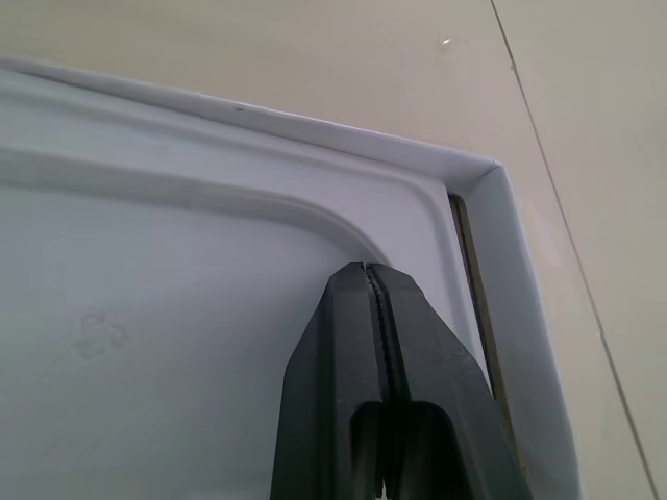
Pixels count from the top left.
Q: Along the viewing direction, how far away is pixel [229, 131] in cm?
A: 10.2
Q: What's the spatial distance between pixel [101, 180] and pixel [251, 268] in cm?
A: 3.7
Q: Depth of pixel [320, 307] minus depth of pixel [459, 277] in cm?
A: -3.1
